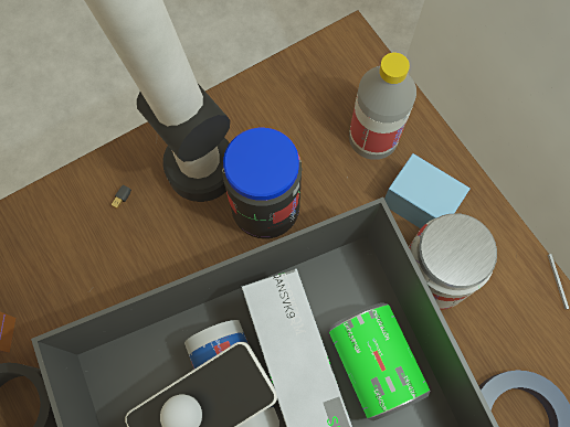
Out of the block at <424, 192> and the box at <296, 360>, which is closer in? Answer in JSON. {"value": "box"}
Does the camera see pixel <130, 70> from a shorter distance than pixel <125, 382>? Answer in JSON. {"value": true}
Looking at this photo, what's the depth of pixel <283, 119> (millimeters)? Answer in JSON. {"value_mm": 798}
